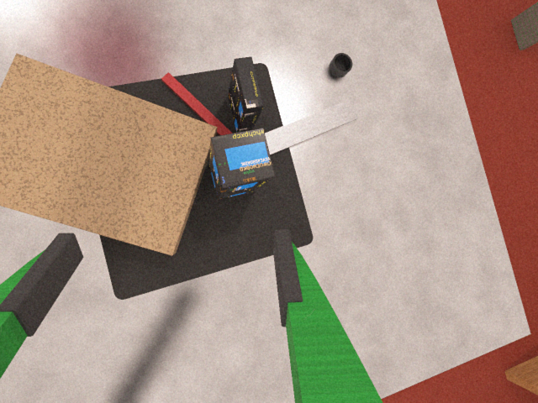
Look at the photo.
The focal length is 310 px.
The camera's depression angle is 78 deg.
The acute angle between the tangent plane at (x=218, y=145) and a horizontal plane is 0 deg.
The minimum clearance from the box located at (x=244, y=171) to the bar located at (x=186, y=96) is 0.008 m.
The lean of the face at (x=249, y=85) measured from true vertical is 90 deg.
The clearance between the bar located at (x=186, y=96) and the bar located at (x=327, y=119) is 0.007 m.
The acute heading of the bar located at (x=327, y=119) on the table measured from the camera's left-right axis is 25 deg.
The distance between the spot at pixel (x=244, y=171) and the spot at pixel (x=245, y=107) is 0.083 m.
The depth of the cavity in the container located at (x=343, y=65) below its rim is 0.013 m.
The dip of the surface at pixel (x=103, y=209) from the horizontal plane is 0 deg.
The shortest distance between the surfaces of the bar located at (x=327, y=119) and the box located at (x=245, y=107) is 0.009 m.
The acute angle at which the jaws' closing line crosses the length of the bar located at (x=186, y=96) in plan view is 43 deg.
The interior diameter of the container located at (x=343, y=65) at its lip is 0.026 m.
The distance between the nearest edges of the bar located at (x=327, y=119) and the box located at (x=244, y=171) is 0.008 m.
